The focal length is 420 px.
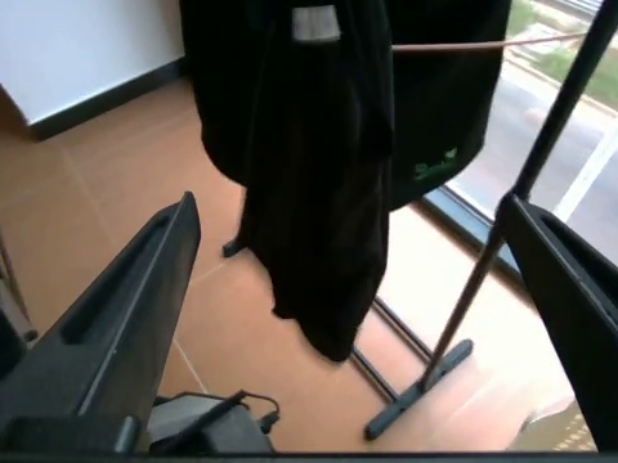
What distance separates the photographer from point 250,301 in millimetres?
1430

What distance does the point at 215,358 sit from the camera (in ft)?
4.346

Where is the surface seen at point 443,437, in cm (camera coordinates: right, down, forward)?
(36.9, 56.3, 112.4)

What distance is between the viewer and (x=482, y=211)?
1.464 metres

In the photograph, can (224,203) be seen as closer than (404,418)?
No

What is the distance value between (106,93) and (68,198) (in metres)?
0.616

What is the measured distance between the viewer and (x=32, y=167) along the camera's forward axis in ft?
6.107

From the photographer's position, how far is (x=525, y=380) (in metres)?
1.207

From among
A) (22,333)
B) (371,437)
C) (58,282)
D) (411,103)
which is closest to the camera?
(22,333)

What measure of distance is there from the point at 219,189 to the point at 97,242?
505mm

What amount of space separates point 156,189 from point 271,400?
990 mm

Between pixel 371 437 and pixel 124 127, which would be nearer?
pixel 371 437

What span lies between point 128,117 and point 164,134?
22.8 cm

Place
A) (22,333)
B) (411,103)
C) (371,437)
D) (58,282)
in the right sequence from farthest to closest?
1. (58,282)
2. (371,437)
3. (411,103)
4. (22,333)

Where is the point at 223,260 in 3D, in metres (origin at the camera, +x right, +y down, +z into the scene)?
(-0.302, 0.105, 1.523)

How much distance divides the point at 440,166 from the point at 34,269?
1.541 metres

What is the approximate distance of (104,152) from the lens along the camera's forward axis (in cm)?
188.1

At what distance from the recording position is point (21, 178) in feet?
6.016

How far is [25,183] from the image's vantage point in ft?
5.968

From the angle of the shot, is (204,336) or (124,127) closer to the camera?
(204,336)

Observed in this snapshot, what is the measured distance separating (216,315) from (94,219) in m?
0.699

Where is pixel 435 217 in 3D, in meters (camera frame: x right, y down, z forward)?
(0.476, -0.050, 1.542)

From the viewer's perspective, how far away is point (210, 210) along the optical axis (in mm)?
1652
